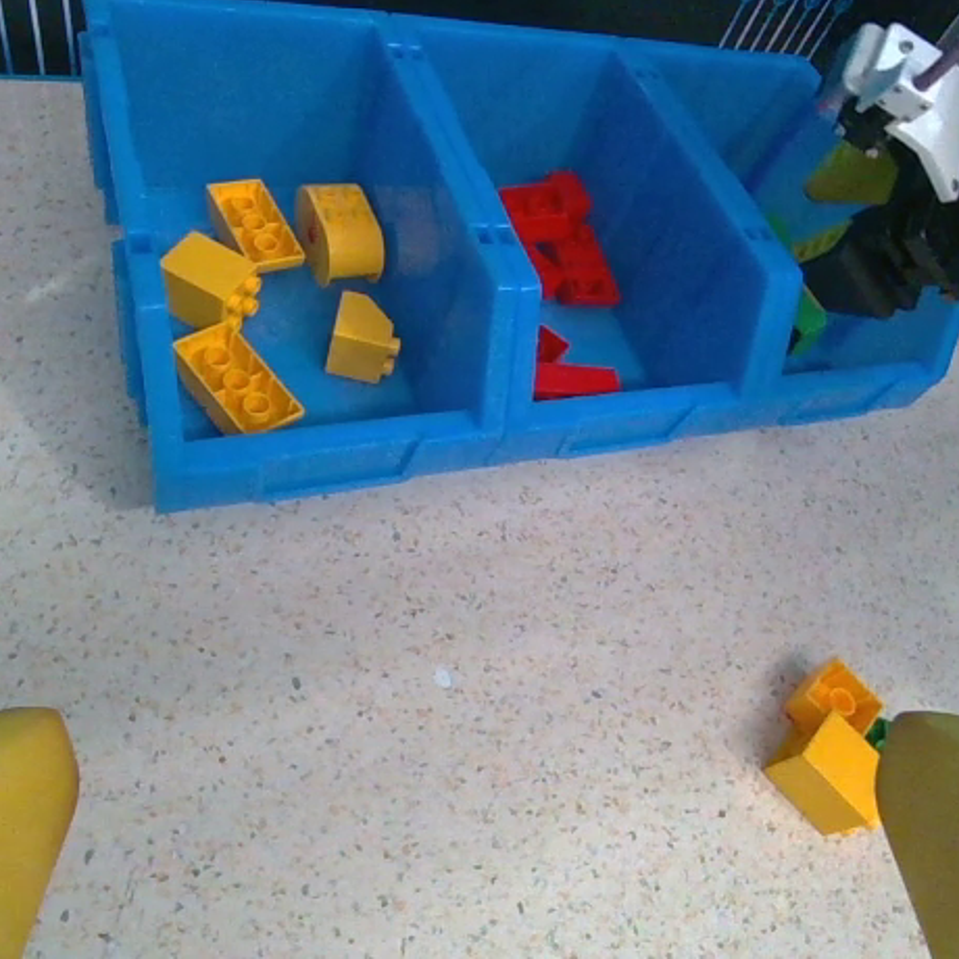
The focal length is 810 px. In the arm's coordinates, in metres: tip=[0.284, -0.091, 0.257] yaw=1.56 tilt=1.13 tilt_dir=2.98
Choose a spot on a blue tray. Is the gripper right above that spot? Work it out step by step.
Blue tray: pixel (695, 144)
Spot straight below the gripper: (264, 950)
Error right in the picture ≈ 0.166 m
Error up in the picture ≈ 0.382 m
Picture right, in the arm's axes = (cos(yaw), sin(yaw)) = (cos(1.56), sin(1.56)) = (0.011, 1.000)
Picture up, in the arm's axes = (-sin(yaw), cos(yaw)) = (-1.000, 0.011)
Move = error right * picture right + error up * picture up = 0.166 * (0.011, 1.000) + 0.382 * (-1.000, 0.011) = (-0.380, 0.170) m
Goal = tip + move = (0.284, -0.091) + (-0.380, 0.170) = (-0.096, 0.079) m
Distance to move = sqrt((-0.380)^2 + 0.170^2) = 0.416 m
Lined up (within 0.02 m)? 0.416 >= 0.02, so no
